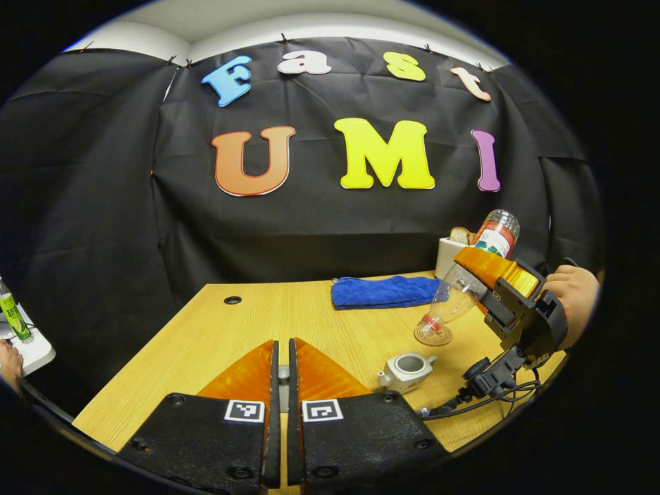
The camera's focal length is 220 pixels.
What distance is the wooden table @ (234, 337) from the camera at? About 374 millimeters.
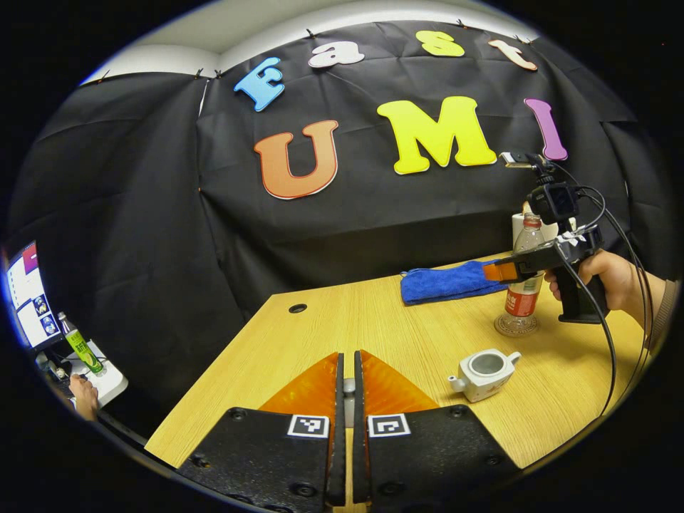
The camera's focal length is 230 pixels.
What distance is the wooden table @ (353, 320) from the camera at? About 472 millimeters.
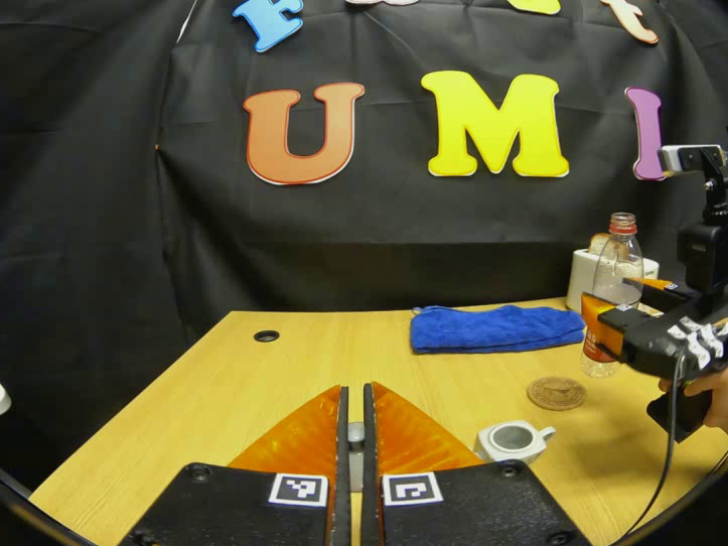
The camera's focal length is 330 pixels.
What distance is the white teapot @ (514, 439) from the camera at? About 240 millimeters.
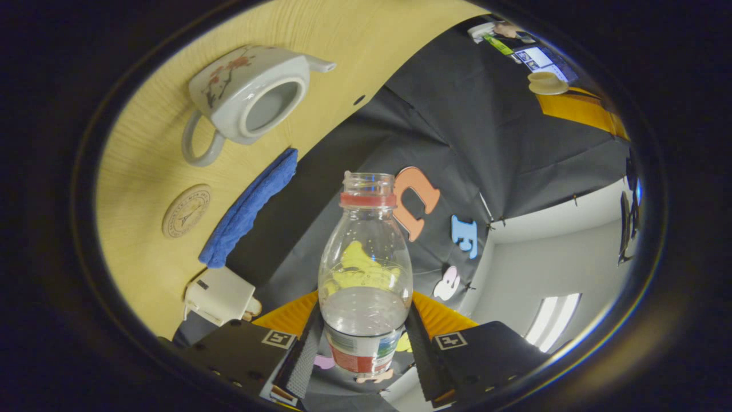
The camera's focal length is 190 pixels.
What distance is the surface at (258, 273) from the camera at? About 562 millimeters.
